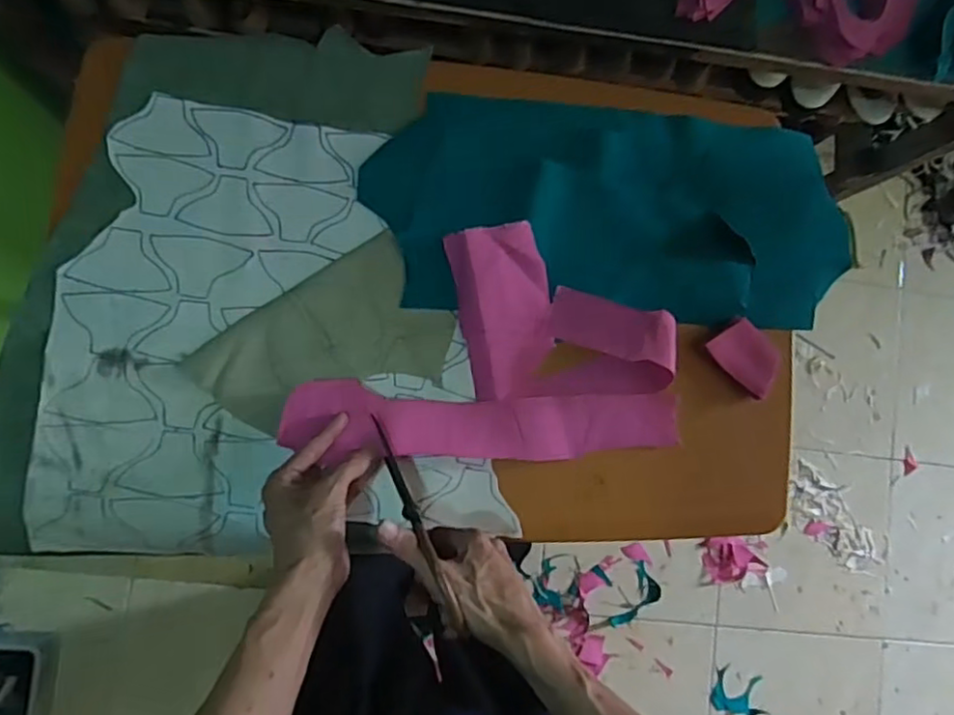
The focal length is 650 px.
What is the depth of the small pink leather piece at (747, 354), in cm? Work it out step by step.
Edge pixels: (713, 336), (770, 389)
Real size ≈ 8.1 cm
Apparent size = √((770 − 713)² + (389 − 336)²) = 78 px
Depth = focal length × real size ÷ apparent size = 650 × 8.1 ÷ 78 = 67.5 cm
